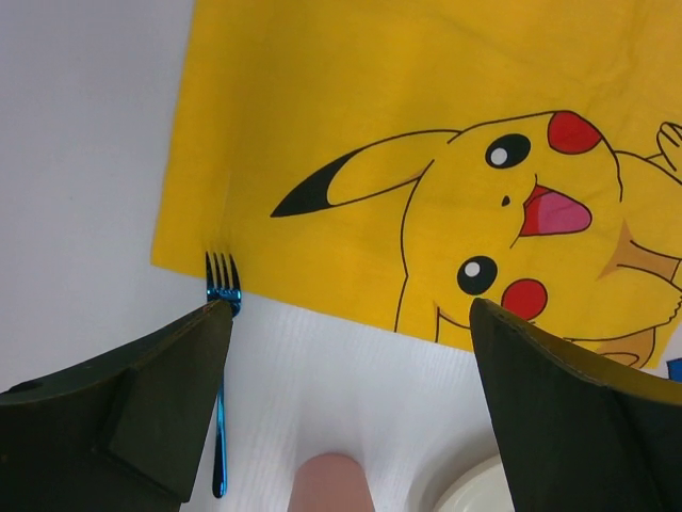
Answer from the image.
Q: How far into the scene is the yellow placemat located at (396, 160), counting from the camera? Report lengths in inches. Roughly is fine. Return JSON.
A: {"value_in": 11}
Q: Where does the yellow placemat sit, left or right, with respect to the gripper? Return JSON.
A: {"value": "right"}
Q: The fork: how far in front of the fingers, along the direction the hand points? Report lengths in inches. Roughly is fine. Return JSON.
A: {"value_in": 3}
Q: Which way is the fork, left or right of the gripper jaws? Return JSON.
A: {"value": "left"}
